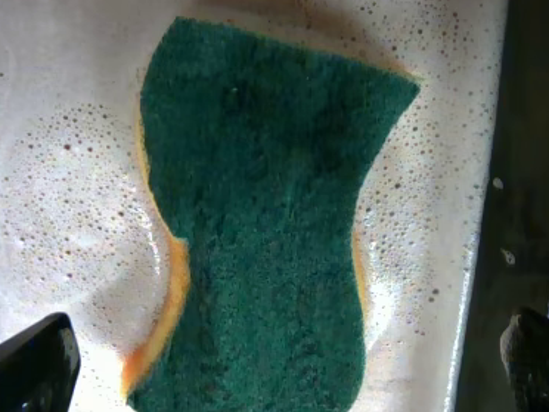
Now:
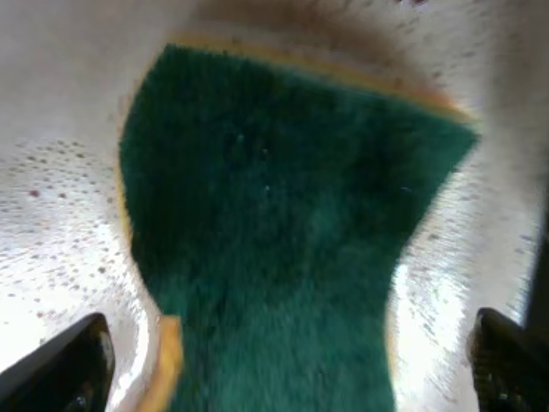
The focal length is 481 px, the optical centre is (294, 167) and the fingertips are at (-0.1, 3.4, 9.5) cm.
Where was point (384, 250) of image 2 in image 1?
[348, 180]
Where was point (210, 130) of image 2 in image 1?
[210, 83]
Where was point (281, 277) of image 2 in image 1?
[268, 206]
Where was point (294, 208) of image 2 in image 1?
[276, 149]
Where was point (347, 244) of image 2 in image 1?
[319, 177]
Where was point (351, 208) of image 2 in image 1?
[321, 147]
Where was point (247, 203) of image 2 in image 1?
[239, 142]
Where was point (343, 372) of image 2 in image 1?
[319, 290]
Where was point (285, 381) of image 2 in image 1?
[273, 296]
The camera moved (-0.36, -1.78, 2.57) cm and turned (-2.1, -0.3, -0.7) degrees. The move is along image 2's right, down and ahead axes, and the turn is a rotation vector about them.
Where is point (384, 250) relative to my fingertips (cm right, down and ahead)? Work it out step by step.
In image 1: (348, 180)
Lens distortion: small
Without the rotation = (348, 180) rotated by (2.1, 0.3, 0.7) degrees = (350, 163)
Disparity in y = 163 - 250 = -87 px
Pixels from centre = 163 - 167 = -4 px
Depth = (focal length * move down - pixels from centre * move ahead) / disparity = (481 * (-1.78) - (-4) * 2.57) / (-87) = (-856.18 - (-10.28)) / (-87) = -845.9 / (-87) = 9.7 cm
Right of the camera = (x - centre x) * depth / focal length = (384 - 294) * 9.7 / 481 = 1.8 cm
Down from the camera = (y - centre y) * depth / focal length = (250 - 167) * 9.7 / 481 = 1.7 cm
From the fingertips = (right, down, depth) - fingertips = (1.8, 1.7, 9.7) - (-0.1, 3.4, 9.5) = (1.9, -1.7, 0.2) cm
Between the fingers? maybe
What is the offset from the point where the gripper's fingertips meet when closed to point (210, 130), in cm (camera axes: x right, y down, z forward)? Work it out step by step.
In image 1: (210, 83)
Lens distortion: small
Without the rotation = (210, 83) rotated by (2.1, 0.3, 0.7) degrees = (213, 64)
Disparity in y = 64 - 130 = -66 px
Pixels from centre = 64 - 167 = -103 px
Depth = (focal length * move down - pixels from centre * move ahead) / disparity = (481 * (-1.78) - (-103) * 2.57) / (-66) = (-856.18 - (-264.71)) / (-66) = -591.47 / (-66) = 9.0 cm
Right of the camera = (x - centre x) * depth / focal length = (210 - 294) * 9.0 / 481 = -1.6 cm
Down from the camera = (y - centre y) * depth / focal length = (130 - 167) * 9.0 / 481 = -0.7 cm
From the fingertips = (right, down, depth) - fingertips = (-1.6, -0.7, 9.0) - (-0.1, 3.4, 9.5) = (-1.5, -4.1, -0.5) cm
Between the fingers? no
